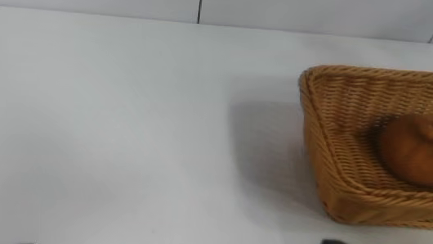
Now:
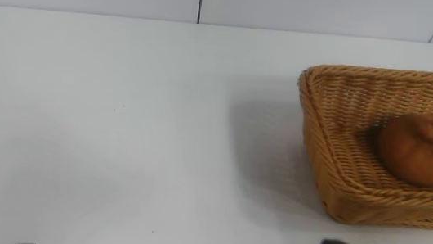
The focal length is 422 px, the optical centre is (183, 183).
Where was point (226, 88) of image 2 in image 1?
[226, 89]
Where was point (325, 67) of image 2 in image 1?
[325, 67]
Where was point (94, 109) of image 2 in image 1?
[94, 109]
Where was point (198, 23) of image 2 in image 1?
[197, 23]
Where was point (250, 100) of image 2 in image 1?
[250, 100]
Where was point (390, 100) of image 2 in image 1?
[390, 100]
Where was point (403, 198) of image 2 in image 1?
[404, 198]
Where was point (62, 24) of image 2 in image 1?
[62, 25]
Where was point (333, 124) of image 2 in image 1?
[333, 125]
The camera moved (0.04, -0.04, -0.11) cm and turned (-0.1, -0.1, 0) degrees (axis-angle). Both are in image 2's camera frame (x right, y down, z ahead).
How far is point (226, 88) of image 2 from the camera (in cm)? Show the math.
In image 1: (226, 89)
Lens distortion: small
With the camera's turn undone = (226, 89) rotated by (0.1, 0.1, 0) degrees = (227, 88)
Parallax in x = 227 − 226 = 1 px, too small to triangulate
Depth by eye ≈ 58.9 cm
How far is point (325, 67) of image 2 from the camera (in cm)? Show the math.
In image 1: (325, 67)
Lens distortion: small
With the camera's turn undone = (325, 67) rotated by (0.1, 0.1, 0) degrees = (326, 66)
Parallax in x = 326 − 325 = 1 px, too small to triangulate
Depth by eye ≈ 49.2 cm
